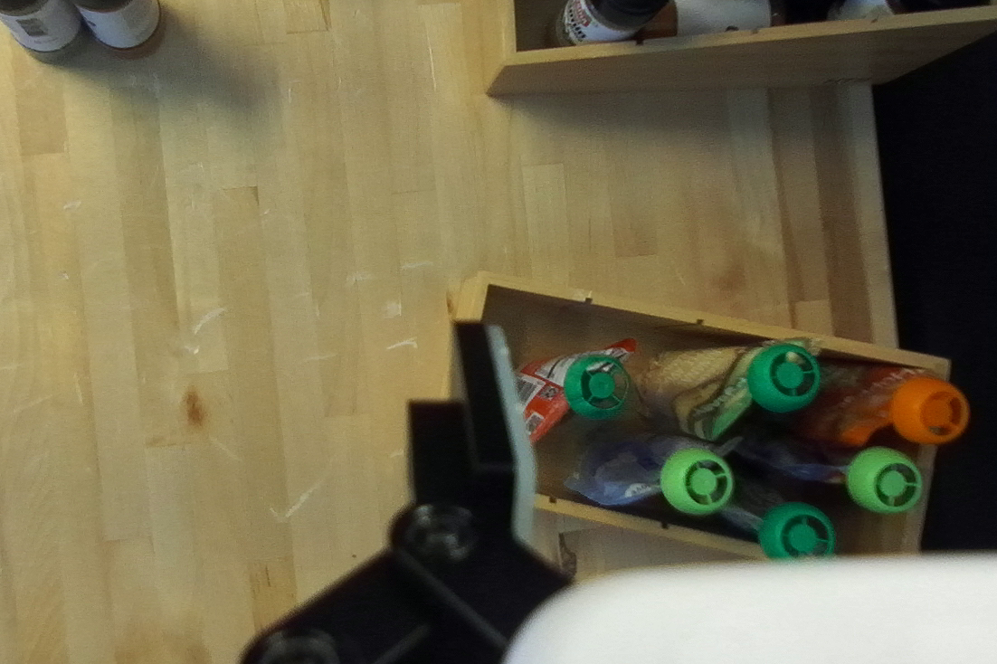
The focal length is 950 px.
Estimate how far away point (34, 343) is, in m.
0.582
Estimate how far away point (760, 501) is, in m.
0.581
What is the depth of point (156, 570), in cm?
58.6
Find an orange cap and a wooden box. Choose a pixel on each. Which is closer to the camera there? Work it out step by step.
Orange cap: pixel (929, 406), depth ~ 45.0 cm
Wooden box: pixel (821, 53), depth ~ 55.6 cm
Comparison: 45.0 < 55.6
Closer: orange cap
